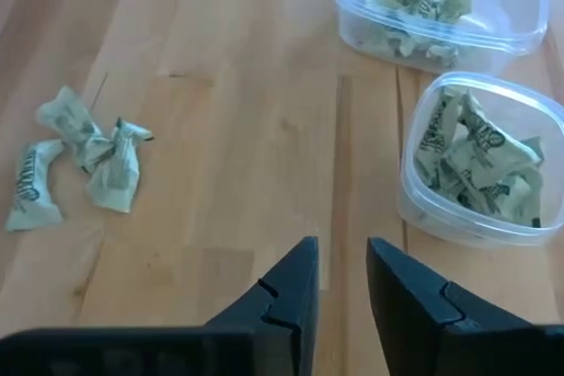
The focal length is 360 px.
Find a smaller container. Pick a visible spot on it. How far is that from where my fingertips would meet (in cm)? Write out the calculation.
Where the fingertips would meet: at (352, 256), depth ≈ 10.9 cm
Smaller container: at (524, 113), depth ≈ 19.0 cm
Ahead = object depth − fingertip depth = 19.0 − 10.9 = 8.1 cm
Right of the fingertips ≈ 9.9 cm
Down from the fingertips ≈ -6.2 cm
Distance = √(ahead² + right² + down²) = √(8.1² + 9.9² + (-6.2)²) = 14.2 cm
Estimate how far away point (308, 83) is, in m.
0.257
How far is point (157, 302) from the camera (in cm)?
19.3
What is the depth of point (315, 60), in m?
0.266
